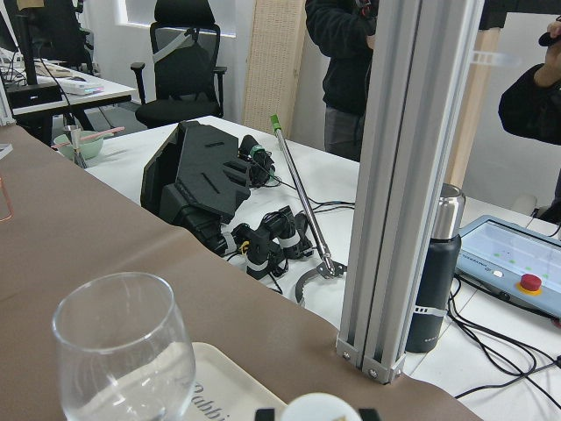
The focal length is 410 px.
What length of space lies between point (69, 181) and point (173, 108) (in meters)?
2.087

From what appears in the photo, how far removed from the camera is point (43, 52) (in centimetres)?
186.7

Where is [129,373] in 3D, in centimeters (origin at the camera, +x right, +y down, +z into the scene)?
(-7.7, 8.3, 20.5)

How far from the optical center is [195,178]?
2.486 ft

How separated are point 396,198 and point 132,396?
23.0cm

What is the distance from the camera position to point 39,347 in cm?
44.6

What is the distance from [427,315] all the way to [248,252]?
292 millimetres

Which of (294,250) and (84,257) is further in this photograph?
(294,250)

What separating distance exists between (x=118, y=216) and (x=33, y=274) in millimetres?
176

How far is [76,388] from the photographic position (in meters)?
0.206

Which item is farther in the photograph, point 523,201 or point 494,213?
point 523,201

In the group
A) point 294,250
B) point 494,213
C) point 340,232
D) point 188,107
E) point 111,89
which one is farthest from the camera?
point 188,107

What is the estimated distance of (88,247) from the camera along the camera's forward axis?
0.616 metres

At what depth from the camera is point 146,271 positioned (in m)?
0.568

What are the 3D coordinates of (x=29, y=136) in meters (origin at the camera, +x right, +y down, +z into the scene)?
(-0.662, -0.191, 1.062)

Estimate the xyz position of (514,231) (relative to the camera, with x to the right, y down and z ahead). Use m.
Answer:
(0.474, 0.045, 0.825)

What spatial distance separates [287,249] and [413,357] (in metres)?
0.260

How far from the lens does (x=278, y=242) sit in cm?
76.3

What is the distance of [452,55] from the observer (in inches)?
10.31

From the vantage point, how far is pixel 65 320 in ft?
0.714

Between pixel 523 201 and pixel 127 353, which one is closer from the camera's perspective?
pixel 127 353

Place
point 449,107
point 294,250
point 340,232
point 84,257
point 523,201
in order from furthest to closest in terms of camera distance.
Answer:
1. point 523,201
2. point 340,232
3. point 294,250
4. point 84,257
5. point 449,107

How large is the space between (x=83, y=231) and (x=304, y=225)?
1.334ft
